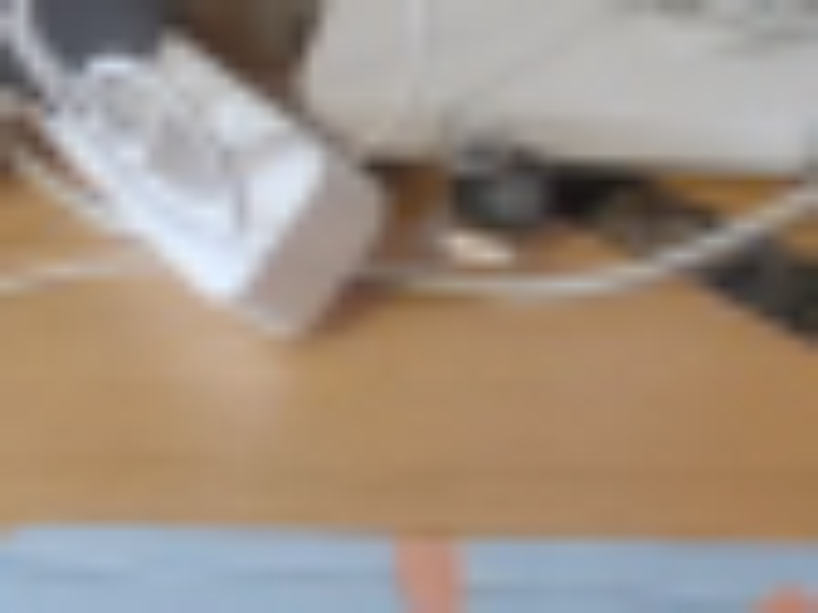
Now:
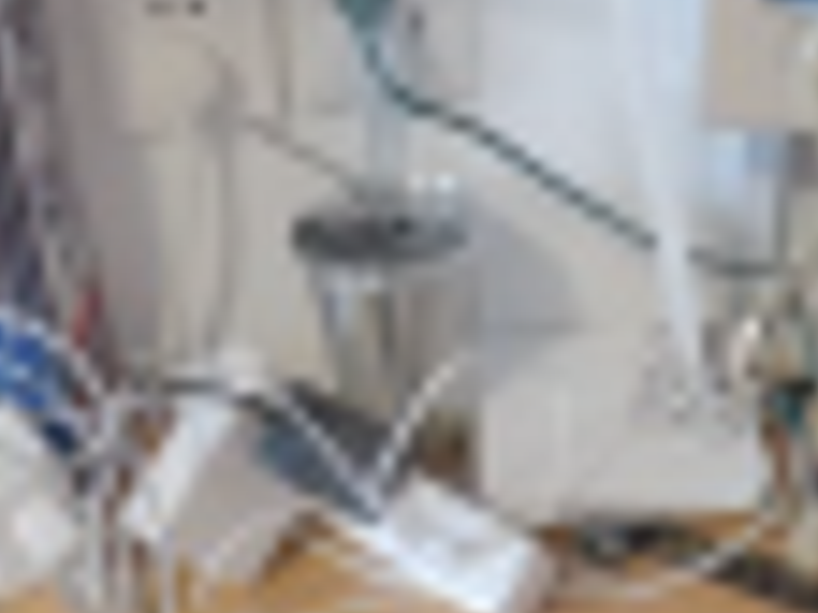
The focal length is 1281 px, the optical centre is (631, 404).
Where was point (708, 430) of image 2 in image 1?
[733, 20]
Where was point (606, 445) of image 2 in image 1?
[548, 34]
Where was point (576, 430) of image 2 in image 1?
[502, 11]
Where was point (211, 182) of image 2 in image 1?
out of view
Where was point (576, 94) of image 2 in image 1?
out of view
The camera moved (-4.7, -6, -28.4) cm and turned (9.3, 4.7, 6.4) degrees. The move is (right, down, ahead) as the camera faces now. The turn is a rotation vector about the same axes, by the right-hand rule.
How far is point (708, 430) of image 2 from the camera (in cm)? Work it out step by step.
In image 1: (733, 20)
Lens distortion: too large to triangulate
Depth ≈ 64.1 cm
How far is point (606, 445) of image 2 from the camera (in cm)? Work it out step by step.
In image 1: (548, 34)
Lens distortion: too large to triangulate
Depth ≈ 63.1 cm
